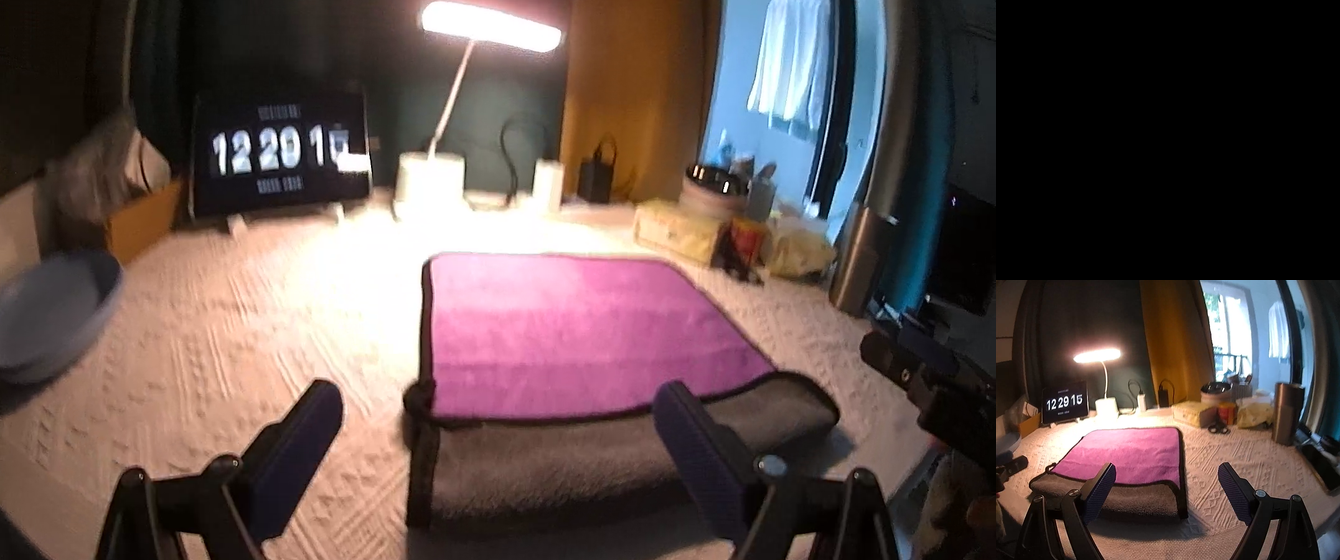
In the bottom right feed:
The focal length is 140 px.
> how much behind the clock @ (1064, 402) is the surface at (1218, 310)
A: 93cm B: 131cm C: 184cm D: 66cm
B
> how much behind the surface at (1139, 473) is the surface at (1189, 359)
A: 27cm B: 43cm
A
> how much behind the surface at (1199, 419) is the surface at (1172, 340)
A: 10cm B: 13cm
A
